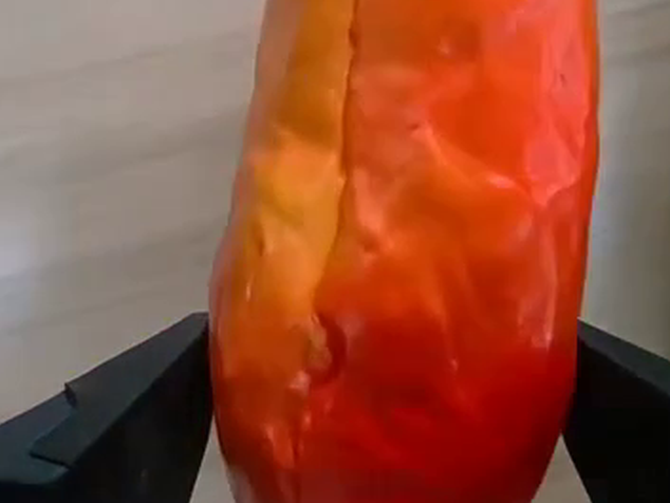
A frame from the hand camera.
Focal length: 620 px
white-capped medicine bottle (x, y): not in the image
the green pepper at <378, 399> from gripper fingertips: can't see any green pepper
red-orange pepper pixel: <410, 177>
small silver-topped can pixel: not in this picture
